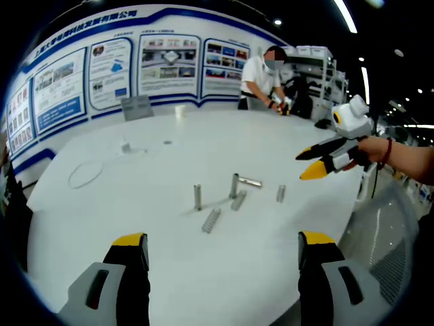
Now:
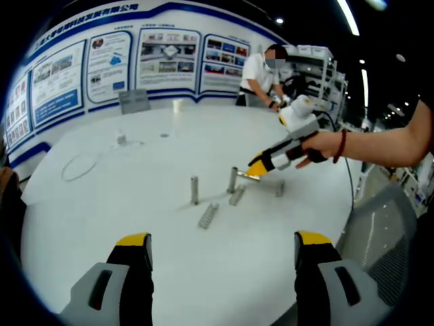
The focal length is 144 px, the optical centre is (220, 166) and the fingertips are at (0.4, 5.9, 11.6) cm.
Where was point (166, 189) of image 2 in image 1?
[170, 196]
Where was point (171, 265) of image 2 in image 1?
[173, 268]
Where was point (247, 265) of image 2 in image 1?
[249, 266]
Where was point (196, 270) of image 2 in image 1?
[199, 272]
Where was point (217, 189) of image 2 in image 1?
[219, 195]
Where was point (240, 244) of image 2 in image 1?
[242, 247]
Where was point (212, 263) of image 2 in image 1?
[215, 265]
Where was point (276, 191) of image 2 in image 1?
[277, 195]
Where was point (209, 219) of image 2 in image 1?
[212, 224]
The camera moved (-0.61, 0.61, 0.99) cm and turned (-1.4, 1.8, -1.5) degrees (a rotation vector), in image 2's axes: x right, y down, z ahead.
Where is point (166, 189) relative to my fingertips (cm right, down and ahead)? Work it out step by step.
Same point in image 1: (170, 196)
Lens distortion: small
With the camera's turn undone = (170, 196) rotated by (1.4, -1.8, 1.5) degrees = (164, 191)
Parallax in x = 164 − 166 = -2 px, too small to triangulate
Depth by eye ≈ 28.0 cm
Right of the camera ≈ -11.2 cm
Down from the camera ≈ 4.8 cm
From the fingertips = (right, down, depth) − fingertips = (-11.2, 4.8, 28.0) − (0.4, 5.9, 11.6) = (-11.6, -1.1, 16.4) cm
Would closing now pinch that exact spot? no
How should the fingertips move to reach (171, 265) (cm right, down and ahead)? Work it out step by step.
Same point in image 1: (173, 268)
Lens distortion: too large to triangulate
Depth by eye ≈ 15.4 cm
Right of the camera ≈ -6.7 cm
Down from the camera ≈ 13.6 cm
From the fingertips = (right, down, depth) − fingertips = (-6.7, 13.6, 15.4) − (0.4, 5.9, 11.6) = (-7.1, 7.7, 3.8) cm
Would closing now pinch that exact spot? no
